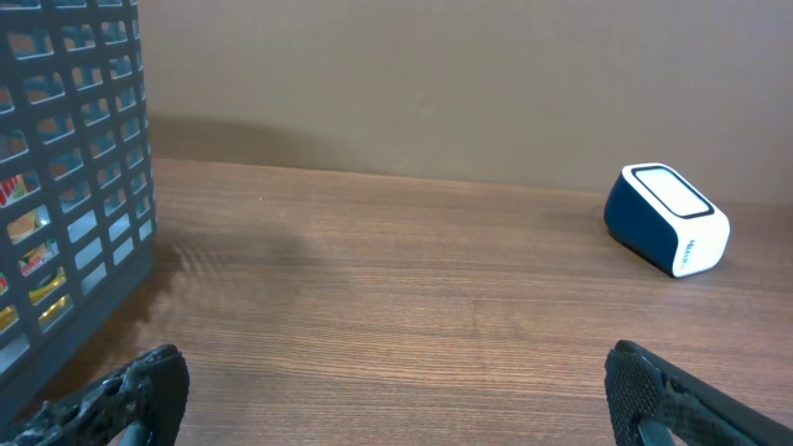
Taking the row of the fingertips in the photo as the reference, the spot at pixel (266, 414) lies below it.
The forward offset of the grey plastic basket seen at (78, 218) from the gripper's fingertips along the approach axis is 0.163 m.
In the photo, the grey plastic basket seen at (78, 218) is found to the left of the gripper.
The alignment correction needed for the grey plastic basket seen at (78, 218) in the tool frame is 0.207 m left and 0.039 m down.
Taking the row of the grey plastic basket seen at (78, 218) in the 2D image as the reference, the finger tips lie below it.
